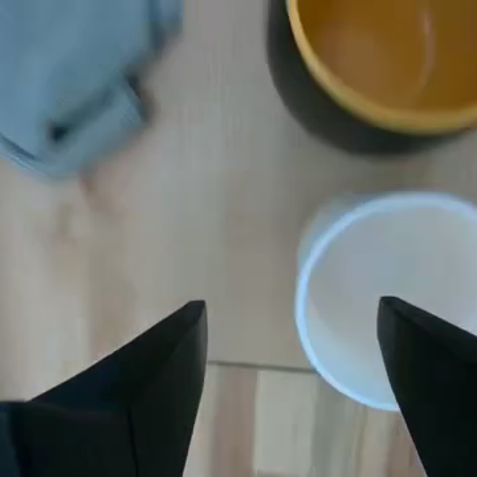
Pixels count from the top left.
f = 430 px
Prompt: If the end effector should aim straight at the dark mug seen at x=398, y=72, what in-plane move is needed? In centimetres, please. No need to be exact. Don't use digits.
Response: right eight centimetres / up six centimetres

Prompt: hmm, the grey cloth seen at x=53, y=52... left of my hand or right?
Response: left

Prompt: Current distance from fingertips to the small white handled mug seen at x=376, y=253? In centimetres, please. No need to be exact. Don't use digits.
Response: seventeen centimetres

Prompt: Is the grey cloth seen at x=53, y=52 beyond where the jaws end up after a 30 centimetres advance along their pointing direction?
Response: no

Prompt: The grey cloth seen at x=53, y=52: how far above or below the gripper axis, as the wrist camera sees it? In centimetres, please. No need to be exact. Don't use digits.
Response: up eight centimetres

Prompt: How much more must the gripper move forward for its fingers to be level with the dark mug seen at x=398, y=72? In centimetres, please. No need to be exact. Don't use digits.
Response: twenty centimetres

